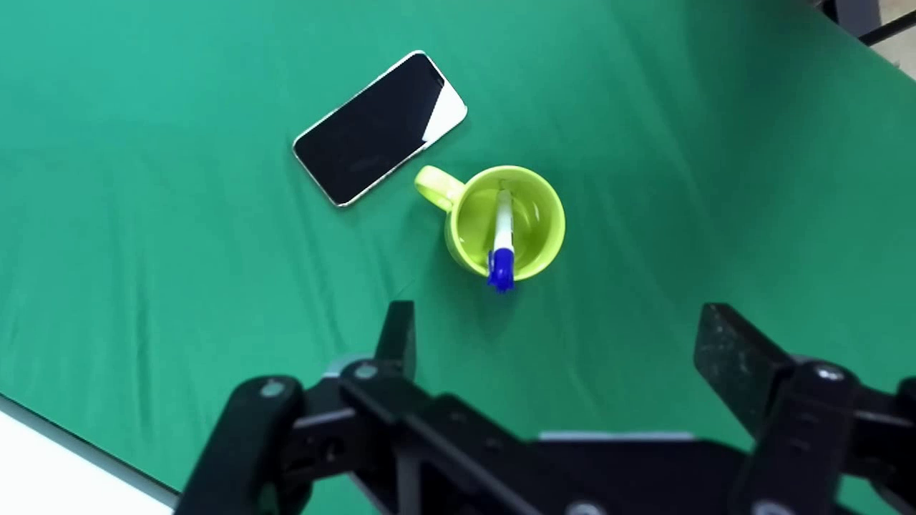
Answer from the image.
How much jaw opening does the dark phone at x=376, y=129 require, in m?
Just about 0.073m.
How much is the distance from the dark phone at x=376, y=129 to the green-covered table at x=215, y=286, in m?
It's about 0.196m.
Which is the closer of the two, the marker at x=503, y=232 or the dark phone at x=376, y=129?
I'd say the marker.
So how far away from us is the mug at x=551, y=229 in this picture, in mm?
Maybe 409mm.
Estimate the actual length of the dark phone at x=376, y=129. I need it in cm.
Around 14.9cm, longest side.
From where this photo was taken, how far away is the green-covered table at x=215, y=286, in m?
Approximately 0.457m.
